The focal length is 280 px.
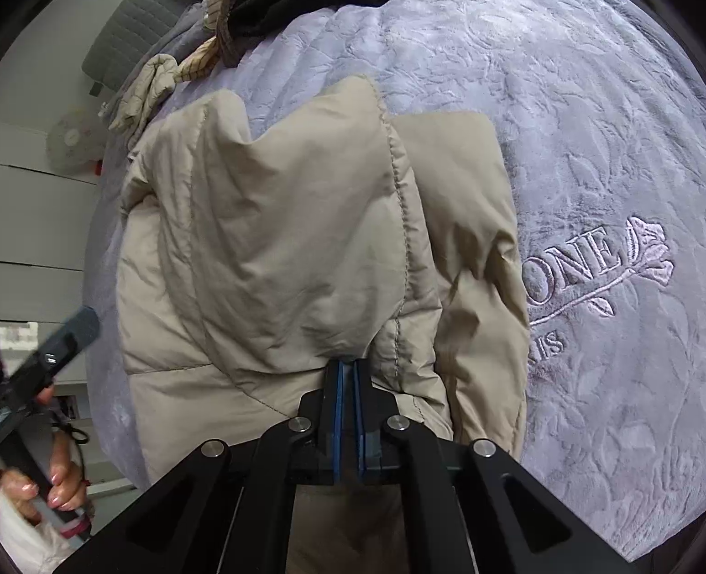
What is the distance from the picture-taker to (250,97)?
248 millimetres

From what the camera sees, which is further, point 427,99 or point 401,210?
point 427,99

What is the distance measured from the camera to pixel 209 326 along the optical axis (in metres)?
0.113

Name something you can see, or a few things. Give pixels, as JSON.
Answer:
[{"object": "grey headboard", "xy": [123, 28]}]

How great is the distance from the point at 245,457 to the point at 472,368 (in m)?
0.093

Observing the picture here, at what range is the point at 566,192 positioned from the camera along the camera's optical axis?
0.124m

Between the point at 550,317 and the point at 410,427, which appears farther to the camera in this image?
the point at 550,317

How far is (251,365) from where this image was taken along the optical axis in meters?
0.110

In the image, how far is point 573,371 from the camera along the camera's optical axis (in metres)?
0.111

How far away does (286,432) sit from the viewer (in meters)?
0.070

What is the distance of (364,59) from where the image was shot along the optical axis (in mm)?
190

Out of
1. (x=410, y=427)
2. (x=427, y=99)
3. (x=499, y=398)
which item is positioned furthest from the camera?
(x=427, y=99)

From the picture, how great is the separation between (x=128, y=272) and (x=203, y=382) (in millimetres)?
81

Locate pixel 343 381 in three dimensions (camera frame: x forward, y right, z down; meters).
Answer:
(0.104, -0.004, 0.036)

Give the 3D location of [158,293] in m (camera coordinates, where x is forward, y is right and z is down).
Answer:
(0.125, -0.104, 0.002)

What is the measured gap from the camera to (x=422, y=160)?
0.125m

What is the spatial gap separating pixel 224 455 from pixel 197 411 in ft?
0.246

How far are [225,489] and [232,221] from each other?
85 millimetres
